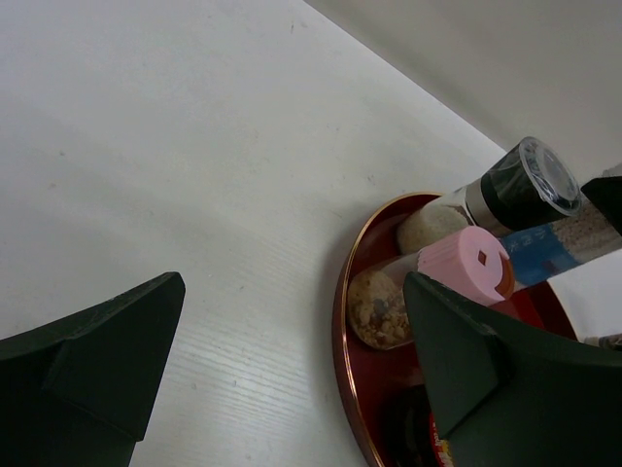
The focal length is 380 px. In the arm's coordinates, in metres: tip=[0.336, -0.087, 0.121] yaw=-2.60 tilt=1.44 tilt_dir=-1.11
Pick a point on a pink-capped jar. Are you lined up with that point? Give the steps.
Pink-capped jar: at (469, 262)
Spot straight below the gripper: (204, 345)
Offset right in the image: about 0.109 m
Offset up in the image: about 0.034 m
Image right, in the arm's axes = (cos(yaw), sin(yaw)) = (cos(-2.60), sin(-2.60)) = (-0.857, -0.516)
Image up, in the arm's axes = (-sin(yaw), cos(yaw)) = (0.516, -0.857)
Move = offset right * image right + offset up * image up = 0.109 * (-0.857, -0.516) + 0.034 * (0.516, -0.857) = (-0.076, -0.085) m
Goal = tip + move = (0.336, -0.087) + (-0.076, -0.085) = (0.260, -0.172) m
Length of the move = sqrt((-0.076)^2 + (-0.085)^2) = 0.114 m
Lined up (within 0.02 m)? 0.114 >= 0.02, so no
